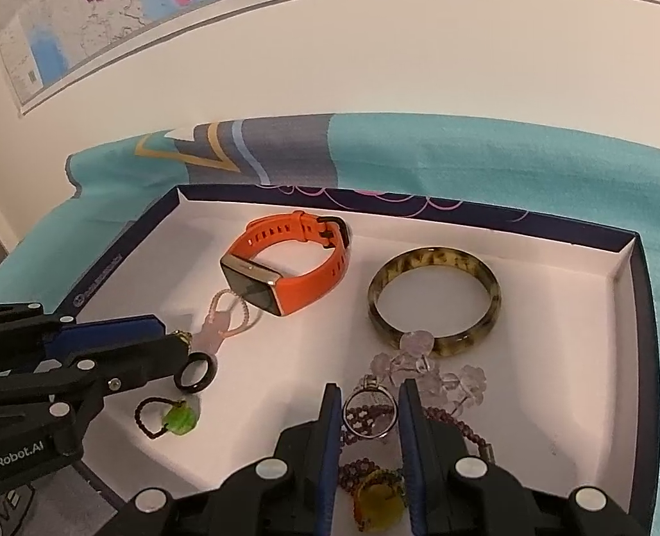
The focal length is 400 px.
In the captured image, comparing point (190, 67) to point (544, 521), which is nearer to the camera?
point (544, 521)

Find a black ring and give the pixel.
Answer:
[196, 375]

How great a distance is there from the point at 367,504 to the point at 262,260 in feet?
0.506

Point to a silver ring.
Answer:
(369,413)

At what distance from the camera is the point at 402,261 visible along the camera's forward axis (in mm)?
194

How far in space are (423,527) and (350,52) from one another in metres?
0.268

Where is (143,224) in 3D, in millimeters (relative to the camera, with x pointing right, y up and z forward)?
(-134, 33, 258)

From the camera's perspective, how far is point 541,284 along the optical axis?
171mm

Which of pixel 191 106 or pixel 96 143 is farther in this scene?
pixel 96 143

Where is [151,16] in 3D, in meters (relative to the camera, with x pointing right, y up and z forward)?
(-0.170, 0.233, 0.282)

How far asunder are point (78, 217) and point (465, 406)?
437mm

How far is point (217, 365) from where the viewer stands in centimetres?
18.1

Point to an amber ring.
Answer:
(379, 503)

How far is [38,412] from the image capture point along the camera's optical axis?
0.290 feet

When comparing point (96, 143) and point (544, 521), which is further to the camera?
point (96, 143)

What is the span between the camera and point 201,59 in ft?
0.972

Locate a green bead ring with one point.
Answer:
(180, 420)

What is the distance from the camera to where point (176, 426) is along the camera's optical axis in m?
0.153

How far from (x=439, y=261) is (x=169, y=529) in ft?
0.555

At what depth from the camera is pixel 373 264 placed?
0.670 ft

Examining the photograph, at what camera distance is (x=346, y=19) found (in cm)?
22.6
